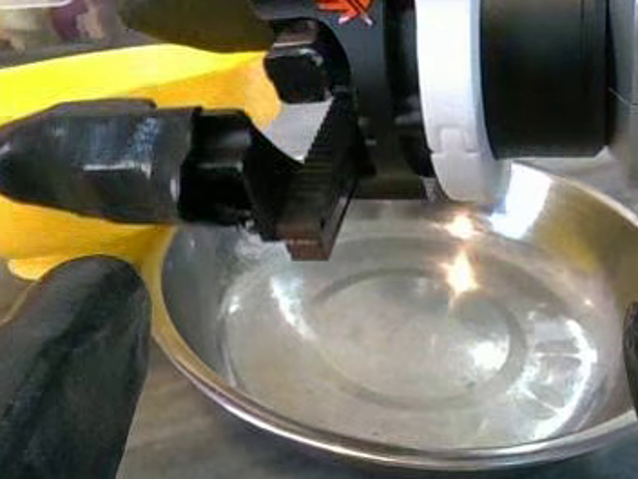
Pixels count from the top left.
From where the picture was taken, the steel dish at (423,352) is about 224 mm away.
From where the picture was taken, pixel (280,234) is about 147 mm away.
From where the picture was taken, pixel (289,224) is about 145 mm away.
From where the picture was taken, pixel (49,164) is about 158 mm away.
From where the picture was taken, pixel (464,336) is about 228 mm away.
